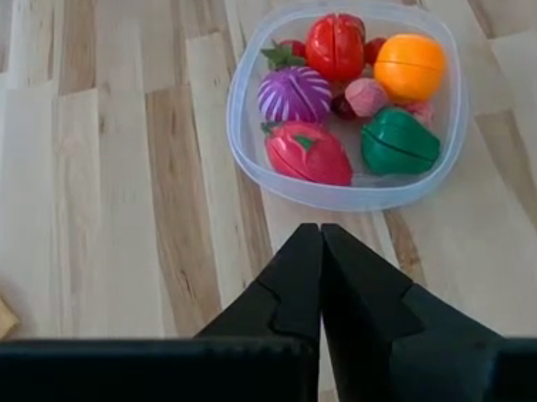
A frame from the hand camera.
Prompt: the container at (377, 192) broader than 11 centimeters
True or false?
Response: true

Prompt: What's the minimum gripper opening that fits around the orange fruit? Give it in centimeters.
Response: 5.2

Prompt: What distance is the container at (377, 192) from the camera at? Give it in centimeters.
Response: 33.4

Prompt: Judging by the image, how wide do you think the red tomato at (335, 33) is? Give it in centimeters.
Response: 4.3

Prompt: Give me the depth of the red tomato at (335, 33). Give it in centimeters.
Response: 35.7

